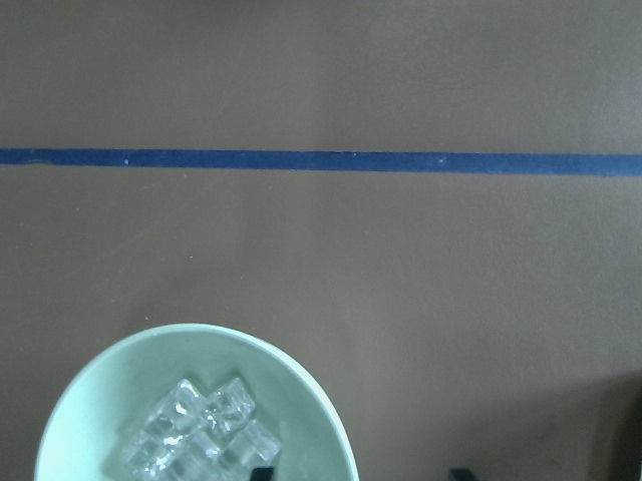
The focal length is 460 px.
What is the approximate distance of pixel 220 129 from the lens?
250mm

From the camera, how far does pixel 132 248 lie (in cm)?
25.3

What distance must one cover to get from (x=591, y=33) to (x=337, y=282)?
17.2 cm

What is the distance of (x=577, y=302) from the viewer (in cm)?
21.5

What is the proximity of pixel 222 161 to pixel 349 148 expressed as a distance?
0.225ft

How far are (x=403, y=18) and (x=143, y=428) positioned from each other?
24.5 cm

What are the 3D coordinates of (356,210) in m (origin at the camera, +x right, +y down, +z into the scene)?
(0.017, -0.014, 0.235)

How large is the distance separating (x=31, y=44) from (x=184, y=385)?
21.9 cm

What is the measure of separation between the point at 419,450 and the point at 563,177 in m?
0.147

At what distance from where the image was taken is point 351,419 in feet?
0.748

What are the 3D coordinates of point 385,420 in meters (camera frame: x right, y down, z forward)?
(0.031, 0.088, 0.225)

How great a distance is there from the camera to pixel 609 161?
0.217m

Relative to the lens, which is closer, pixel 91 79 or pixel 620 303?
pixel 620 303

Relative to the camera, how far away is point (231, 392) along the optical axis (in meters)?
0.230

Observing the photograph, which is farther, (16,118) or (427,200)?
(16,118)

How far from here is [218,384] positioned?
23.1cm

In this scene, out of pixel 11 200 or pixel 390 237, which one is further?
pixel 11 200

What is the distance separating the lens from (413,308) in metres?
0.227

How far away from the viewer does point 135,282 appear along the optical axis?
25.1cm

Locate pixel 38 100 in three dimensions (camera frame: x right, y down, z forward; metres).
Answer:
(-0.165, -0.081, 0.269)

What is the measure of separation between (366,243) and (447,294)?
1.83 inches
